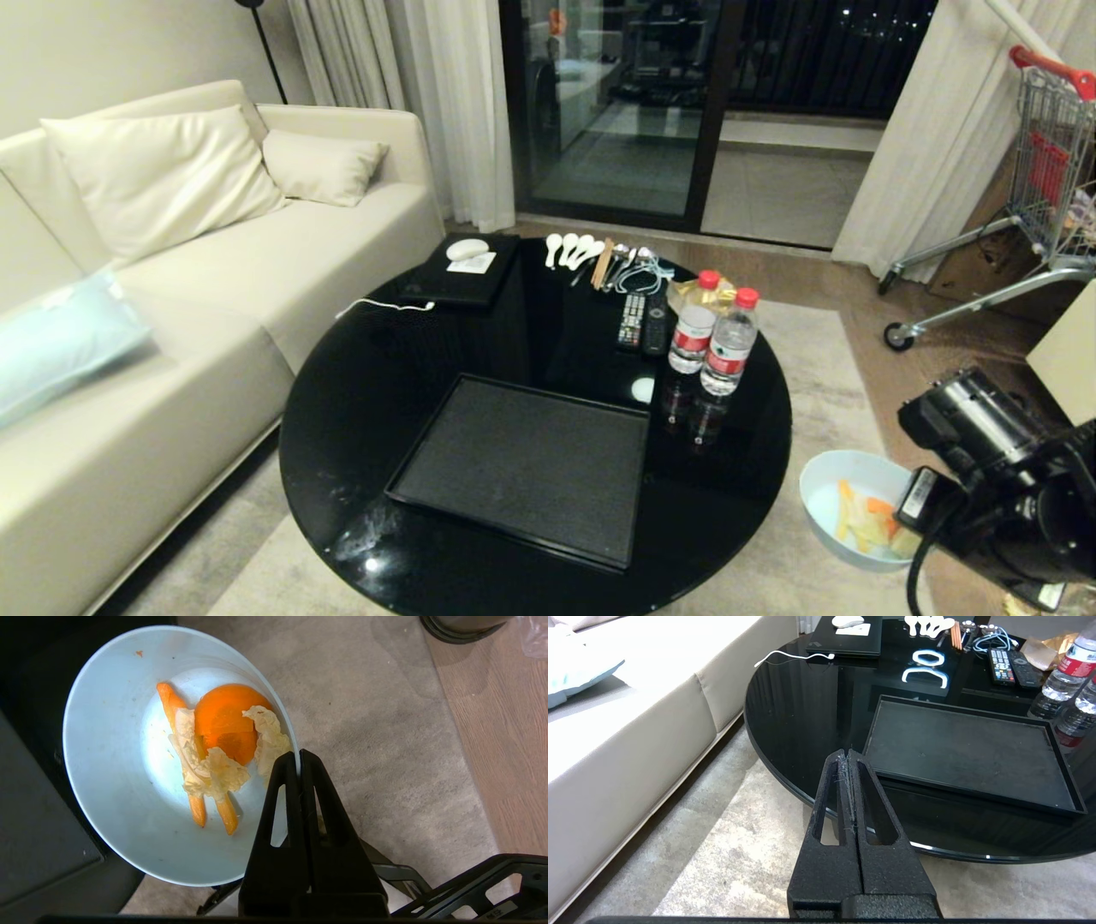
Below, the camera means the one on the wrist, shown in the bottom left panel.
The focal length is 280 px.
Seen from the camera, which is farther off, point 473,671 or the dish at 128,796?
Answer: point 473,671
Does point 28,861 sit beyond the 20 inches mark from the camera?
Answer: no
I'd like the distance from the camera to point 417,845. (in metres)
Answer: approx. 0.798 metres
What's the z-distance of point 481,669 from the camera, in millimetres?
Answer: approx. 689 millimetres
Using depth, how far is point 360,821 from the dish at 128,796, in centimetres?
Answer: approx. 72.2 centimetres
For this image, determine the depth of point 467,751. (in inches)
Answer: approx. 29.0 inches
